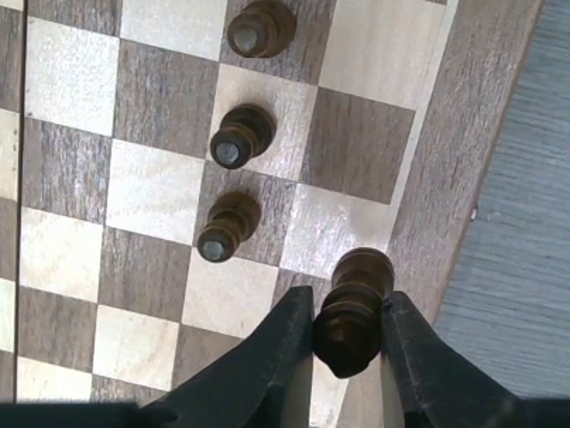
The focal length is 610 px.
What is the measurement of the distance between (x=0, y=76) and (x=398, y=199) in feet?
0.419

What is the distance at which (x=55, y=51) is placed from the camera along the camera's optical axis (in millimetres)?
192

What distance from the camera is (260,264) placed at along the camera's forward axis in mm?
206

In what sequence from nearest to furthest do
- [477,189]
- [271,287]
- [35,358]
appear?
[477,189]
[271,287]
[35,358]

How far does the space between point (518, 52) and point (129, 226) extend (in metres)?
0.134

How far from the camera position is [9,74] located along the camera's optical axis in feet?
0.647

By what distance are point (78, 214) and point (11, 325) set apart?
2.16 inches

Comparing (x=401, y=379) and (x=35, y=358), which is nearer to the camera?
(x=401, y=379)

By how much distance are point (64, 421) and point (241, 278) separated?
0.175 metres

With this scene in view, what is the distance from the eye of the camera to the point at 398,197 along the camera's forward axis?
189 millimetres

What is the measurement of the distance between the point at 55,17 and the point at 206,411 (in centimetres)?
15.0

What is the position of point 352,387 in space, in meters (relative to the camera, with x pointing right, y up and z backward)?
(0.025, -0.063, -0.218)

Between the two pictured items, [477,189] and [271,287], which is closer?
[477,189]

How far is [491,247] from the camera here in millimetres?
215

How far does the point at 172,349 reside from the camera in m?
0.224

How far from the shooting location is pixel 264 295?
0.210 meters

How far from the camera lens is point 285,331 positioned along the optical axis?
0.362 feet

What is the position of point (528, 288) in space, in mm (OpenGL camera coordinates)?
(91, -28, -218)

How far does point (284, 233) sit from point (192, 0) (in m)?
0.075

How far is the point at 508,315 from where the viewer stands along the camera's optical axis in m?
0.223

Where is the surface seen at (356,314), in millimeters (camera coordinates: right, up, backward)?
(15, -21, -128)

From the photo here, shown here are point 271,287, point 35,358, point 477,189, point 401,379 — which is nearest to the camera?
point 401,379
